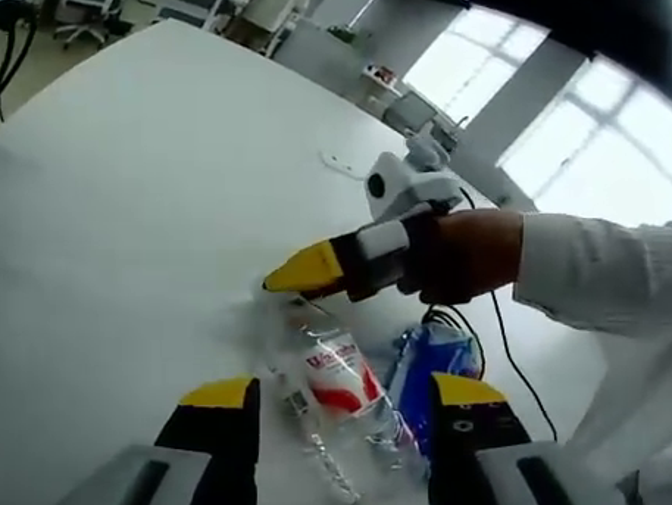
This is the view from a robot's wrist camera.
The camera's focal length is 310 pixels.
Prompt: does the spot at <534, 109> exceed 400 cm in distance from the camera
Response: No.

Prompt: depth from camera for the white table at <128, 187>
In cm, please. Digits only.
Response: 22.8

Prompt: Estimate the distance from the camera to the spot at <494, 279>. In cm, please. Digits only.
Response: 23.4

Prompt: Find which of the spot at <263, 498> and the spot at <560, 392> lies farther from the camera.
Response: spot at <560, 392>

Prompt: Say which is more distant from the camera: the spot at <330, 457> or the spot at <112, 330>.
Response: spot at <330, 457>

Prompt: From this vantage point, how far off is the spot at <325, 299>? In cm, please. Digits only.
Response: 29.4

